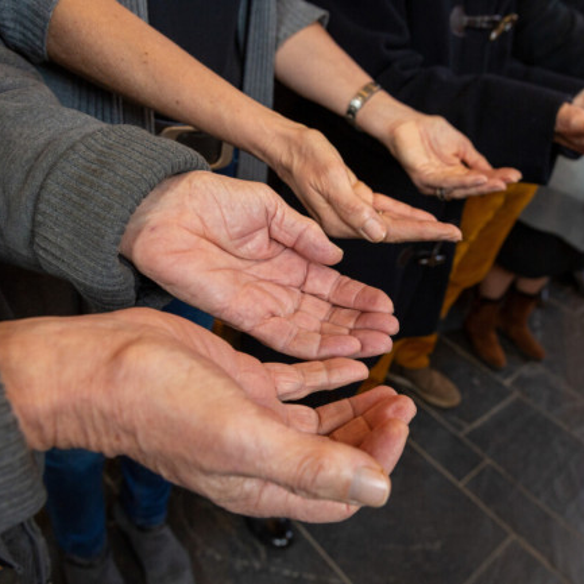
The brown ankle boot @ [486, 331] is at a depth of 167.0 centimetres.
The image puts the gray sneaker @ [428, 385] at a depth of 136.2 centimetres.
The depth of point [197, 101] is 65.8 centimetres.
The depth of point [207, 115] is 67.0 centimetres.
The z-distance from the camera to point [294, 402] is 54.3 centimetres.
